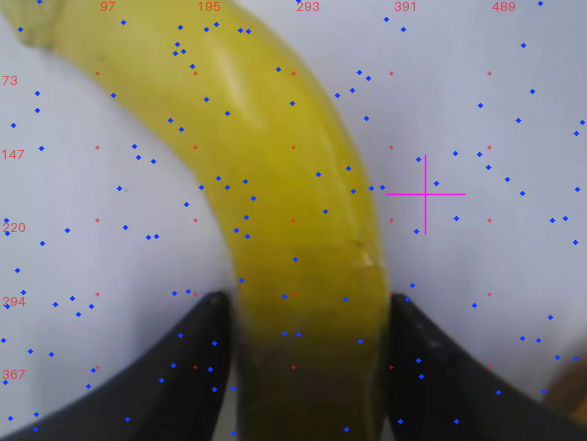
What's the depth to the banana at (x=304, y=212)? 9.8 cm
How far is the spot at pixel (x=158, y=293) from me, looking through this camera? 12.2 cm
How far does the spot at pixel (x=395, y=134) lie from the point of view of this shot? 11.4 cm
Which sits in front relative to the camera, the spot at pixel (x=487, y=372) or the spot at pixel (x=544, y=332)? the spot at pixel (x=487, y=372)
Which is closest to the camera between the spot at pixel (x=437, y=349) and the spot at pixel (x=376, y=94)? the spot at pixel (x=437, y=349)
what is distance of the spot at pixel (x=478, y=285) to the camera 12.5 cm
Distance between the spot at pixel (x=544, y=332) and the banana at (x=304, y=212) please 8.3 cm
